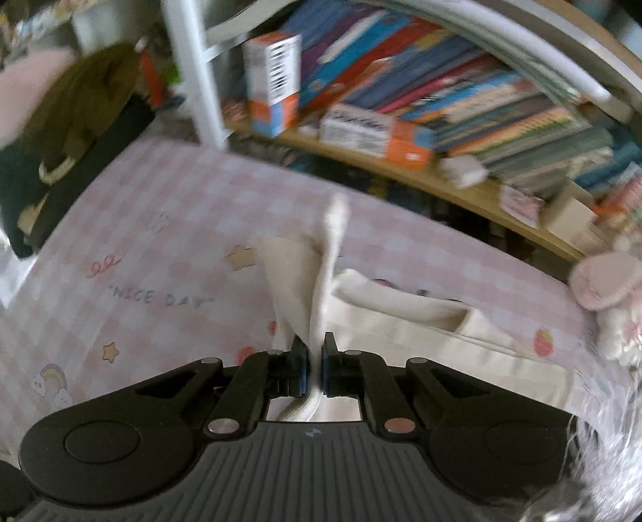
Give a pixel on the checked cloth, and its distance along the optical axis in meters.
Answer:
(161, 297), 0.308 meters

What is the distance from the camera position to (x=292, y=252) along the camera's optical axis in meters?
0.16

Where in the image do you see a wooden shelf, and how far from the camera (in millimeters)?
(428, 180), 354 millimeters

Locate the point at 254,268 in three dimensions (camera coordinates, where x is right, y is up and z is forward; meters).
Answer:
(-0.062, -0.001, 0.329)

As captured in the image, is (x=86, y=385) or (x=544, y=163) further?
(x=544, y=163)

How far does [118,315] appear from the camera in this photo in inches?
11.59

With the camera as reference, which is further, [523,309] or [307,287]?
[523,309]

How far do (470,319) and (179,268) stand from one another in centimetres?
32.2

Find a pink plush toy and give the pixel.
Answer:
(602,289)

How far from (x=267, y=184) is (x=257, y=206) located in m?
0.04

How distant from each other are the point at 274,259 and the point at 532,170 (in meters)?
0.39

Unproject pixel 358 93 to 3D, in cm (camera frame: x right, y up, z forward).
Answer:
(6.5, 23.6, 35.6)

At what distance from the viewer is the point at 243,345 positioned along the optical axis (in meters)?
0.28

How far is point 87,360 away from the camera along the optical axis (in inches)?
10.38

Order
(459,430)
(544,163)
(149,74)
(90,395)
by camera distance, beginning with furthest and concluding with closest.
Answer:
(149,74) → (544,163) → (90,395) → (459,430)

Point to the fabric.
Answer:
(421, 333)

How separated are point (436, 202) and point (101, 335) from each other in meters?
0.47

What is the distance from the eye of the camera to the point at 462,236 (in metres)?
0.35

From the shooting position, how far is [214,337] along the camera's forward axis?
11.32 inches

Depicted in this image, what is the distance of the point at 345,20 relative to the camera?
0.28 m

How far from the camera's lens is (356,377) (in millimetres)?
90

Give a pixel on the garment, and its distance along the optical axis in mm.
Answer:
(321, 273), 150 mm
